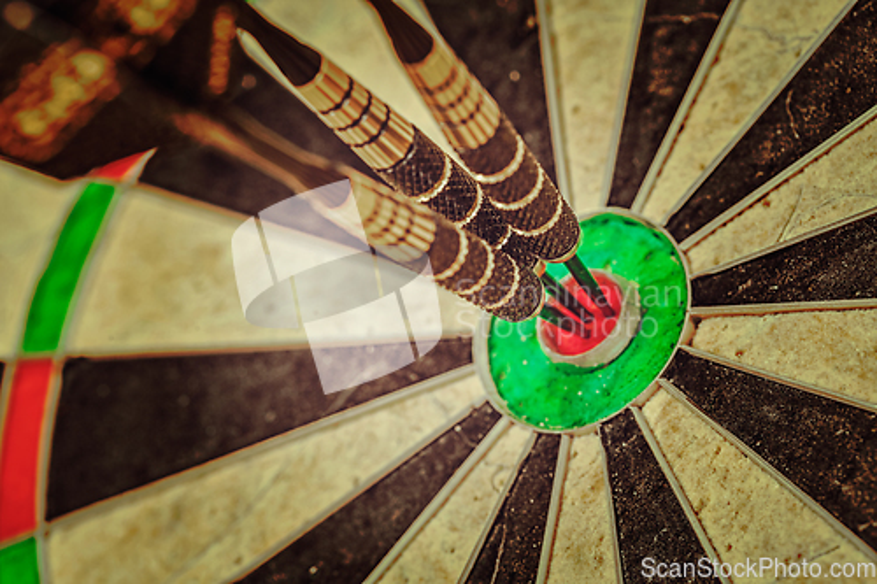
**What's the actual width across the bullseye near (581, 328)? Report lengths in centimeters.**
Around 1.4 centimeters.

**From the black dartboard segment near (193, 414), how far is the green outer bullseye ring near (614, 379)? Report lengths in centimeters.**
Around 6.3 centimeters.

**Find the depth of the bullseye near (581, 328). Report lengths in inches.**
Around 2.9 inches.

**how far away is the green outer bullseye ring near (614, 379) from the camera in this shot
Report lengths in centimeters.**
Around 6.9 centimeters.

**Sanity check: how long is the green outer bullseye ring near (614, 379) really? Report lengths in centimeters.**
Around 3.4 centimeters.

